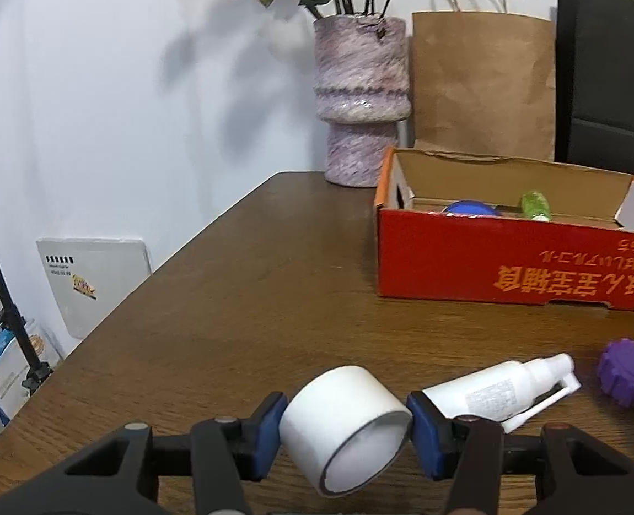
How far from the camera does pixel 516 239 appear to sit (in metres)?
0.26

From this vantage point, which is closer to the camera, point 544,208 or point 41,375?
point 544,208

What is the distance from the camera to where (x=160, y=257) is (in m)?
0.87

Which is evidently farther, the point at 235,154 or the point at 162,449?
the point at 235,154

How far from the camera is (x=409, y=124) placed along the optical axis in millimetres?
610

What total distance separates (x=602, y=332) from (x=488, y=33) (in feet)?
1.42

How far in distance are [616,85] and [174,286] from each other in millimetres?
573

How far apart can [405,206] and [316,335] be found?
7.70 inches

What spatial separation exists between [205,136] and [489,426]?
72.3cm

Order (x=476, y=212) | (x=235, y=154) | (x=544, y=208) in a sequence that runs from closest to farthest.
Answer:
(x=476, y=212) < (x=544, y=208) < (x=235, y=154)

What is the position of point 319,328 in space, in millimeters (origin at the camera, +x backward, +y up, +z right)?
(-273, -47, 1)

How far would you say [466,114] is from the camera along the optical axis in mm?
521

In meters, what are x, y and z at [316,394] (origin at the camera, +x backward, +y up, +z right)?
(-0.126, -0.043, -0.001)

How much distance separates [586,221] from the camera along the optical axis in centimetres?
43.6

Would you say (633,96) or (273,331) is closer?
(273,331)

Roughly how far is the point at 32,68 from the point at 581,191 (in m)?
1.13

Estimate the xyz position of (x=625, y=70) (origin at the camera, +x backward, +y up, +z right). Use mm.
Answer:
(-386, 261, 393)

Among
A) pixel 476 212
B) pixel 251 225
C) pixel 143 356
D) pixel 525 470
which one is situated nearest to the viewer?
pixel 525 470

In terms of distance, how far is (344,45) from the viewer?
0.47 m

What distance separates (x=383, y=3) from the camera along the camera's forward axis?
538 millimetres

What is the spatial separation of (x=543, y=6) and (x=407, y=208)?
0.41 meters

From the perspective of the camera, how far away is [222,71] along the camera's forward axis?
65.4 centimetres

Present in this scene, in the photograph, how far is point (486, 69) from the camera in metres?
0.49
